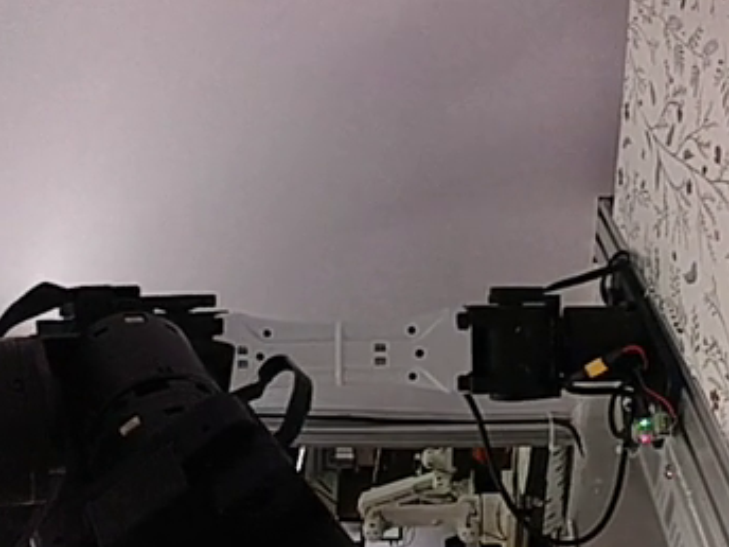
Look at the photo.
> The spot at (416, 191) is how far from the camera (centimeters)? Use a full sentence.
Relative to the camera, the spot at (416, 191) sits at a depth of 75.7 centimeters.
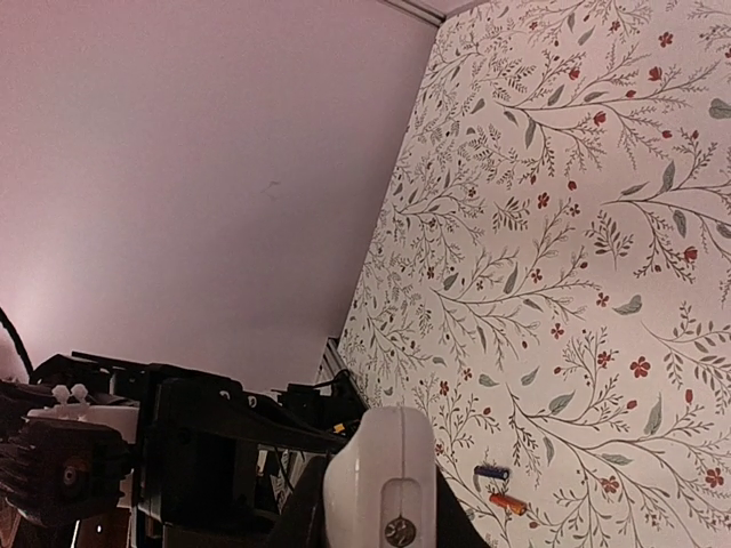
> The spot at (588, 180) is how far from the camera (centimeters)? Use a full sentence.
Relative to the camera, the spot at (588, 180) sits at a depth of 32.0 centimeters.
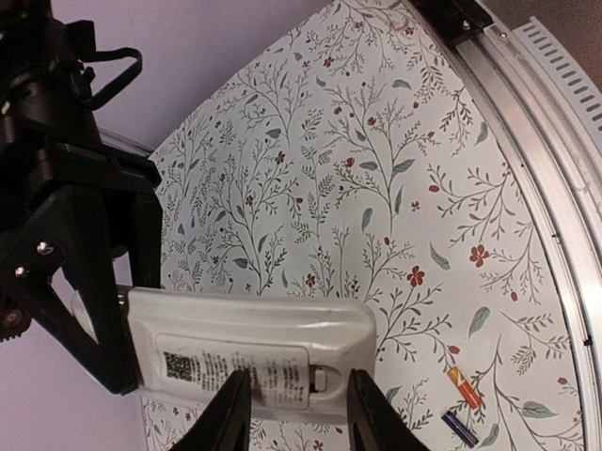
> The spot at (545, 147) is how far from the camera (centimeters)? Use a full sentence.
Relative to the camera, the spot at (545, 147) sits at a depth of 23.0 centimeters.
